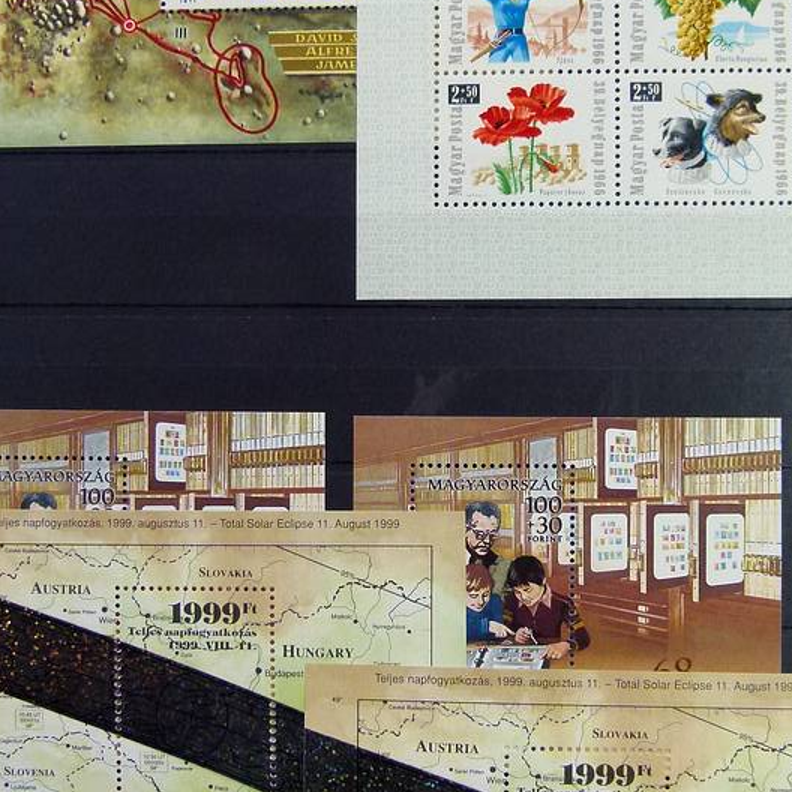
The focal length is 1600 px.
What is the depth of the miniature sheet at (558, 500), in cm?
30.0
